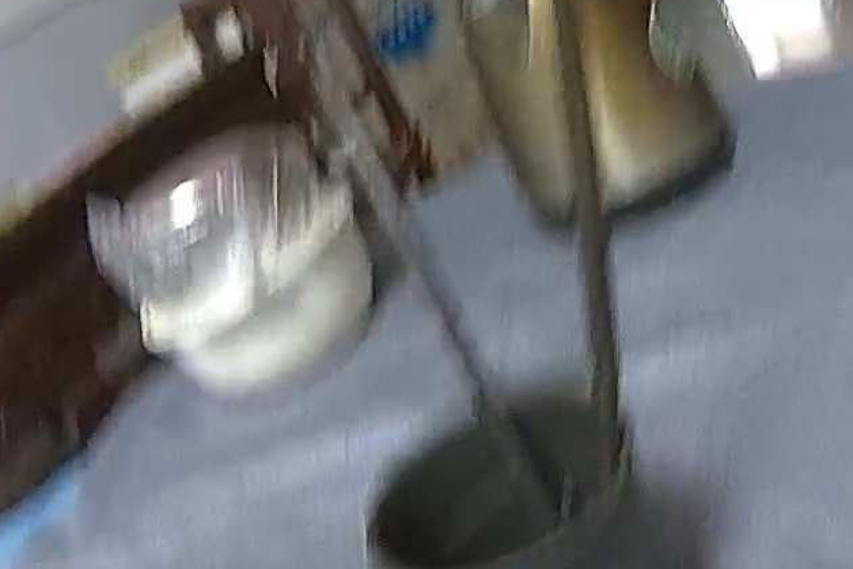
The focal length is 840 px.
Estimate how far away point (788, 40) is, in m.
2.391
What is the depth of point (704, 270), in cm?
45.0
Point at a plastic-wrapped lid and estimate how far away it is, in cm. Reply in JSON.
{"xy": [230, 220], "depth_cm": 52.8}
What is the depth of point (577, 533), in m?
0.211
